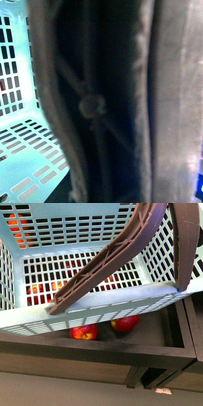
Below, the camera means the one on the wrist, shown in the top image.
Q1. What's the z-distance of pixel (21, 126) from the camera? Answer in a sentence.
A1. The range from the camera to pixel (21, 126) is 30.9 cm.

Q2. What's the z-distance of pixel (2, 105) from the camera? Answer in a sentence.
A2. The range from the camera to pixel (2, 105) is 29.8 cm.

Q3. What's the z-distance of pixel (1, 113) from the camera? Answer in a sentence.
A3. The range from the camera to pixel (1, 113) is 29.9 cm.

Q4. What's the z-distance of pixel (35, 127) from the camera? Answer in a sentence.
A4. The range from the camera to pixel (35, 127) is 31.1 cm.

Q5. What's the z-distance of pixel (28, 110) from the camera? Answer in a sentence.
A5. The range from the camera to pixel (28, 110) is 33.7 cm.

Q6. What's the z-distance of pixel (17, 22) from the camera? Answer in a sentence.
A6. The range from the camera to pixel (17, 22) is 27.5 cm.

